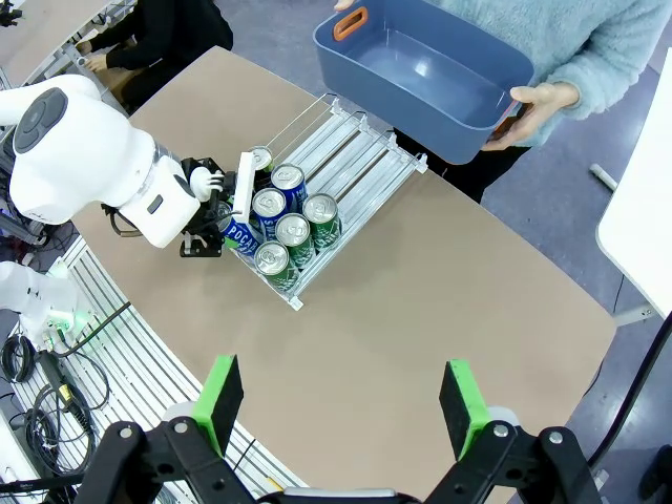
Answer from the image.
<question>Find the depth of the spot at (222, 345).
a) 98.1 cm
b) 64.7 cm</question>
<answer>b</answer>
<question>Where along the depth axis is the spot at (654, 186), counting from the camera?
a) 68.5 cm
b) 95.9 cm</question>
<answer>a</answer>
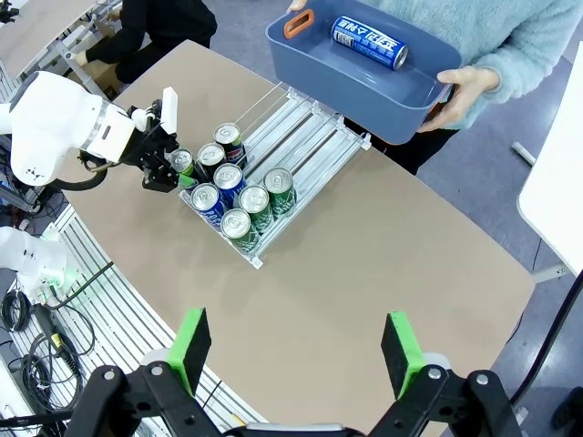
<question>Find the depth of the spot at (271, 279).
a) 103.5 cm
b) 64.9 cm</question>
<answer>b</answer>
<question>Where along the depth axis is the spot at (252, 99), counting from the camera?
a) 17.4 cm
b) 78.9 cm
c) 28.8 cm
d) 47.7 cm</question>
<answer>b</answer>
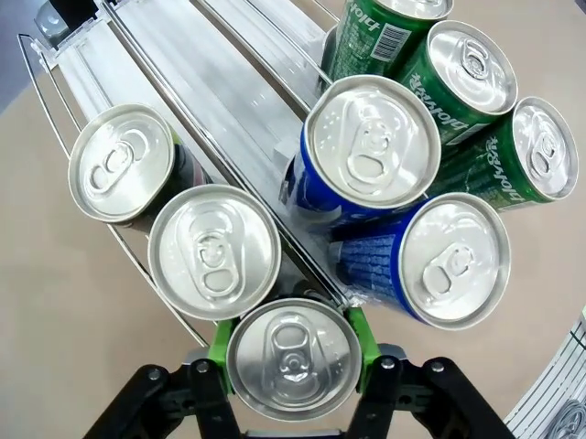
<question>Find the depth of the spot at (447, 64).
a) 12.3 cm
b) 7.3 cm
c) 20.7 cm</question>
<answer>a</answer>
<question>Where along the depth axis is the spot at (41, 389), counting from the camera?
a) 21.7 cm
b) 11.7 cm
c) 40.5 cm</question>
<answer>a</answer>
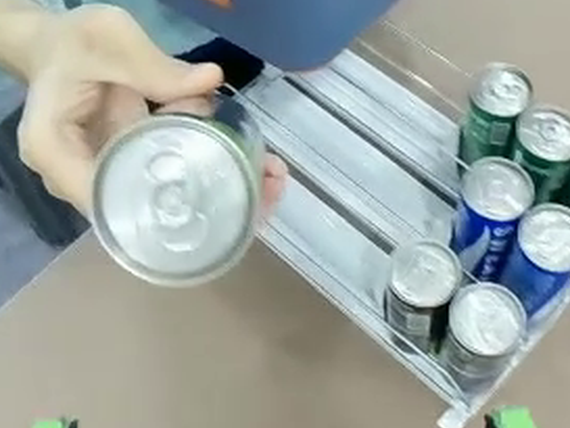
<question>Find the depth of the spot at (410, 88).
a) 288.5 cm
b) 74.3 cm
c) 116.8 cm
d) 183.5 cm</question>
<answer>b</answer>
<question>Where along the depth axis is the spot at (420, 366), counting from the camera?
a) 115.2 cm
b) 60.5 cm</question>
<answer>b</answer>
